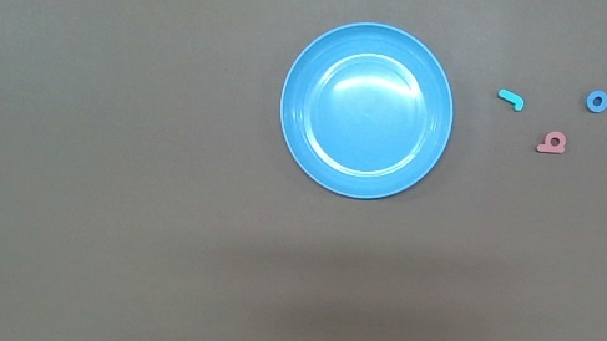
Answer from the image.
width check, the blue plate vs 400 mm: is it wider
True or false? False.
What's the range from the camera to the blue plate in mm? The blue plate sits 566 mm from the camera.
